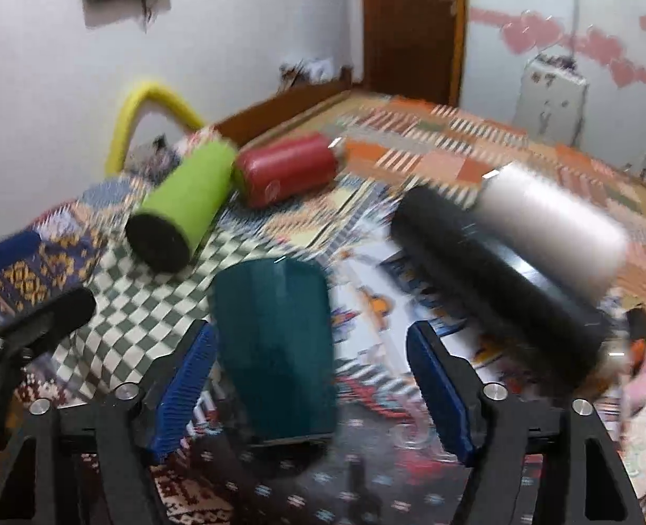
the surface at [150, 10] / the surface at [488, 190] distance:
143.1 cm
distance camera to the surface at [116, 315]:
22.8 cm
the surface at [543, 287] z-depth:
16.6 cm
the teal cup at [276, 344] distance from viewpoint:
13.4 cm
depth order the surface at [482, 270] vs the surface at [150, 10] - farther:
the surface at [150, 10]
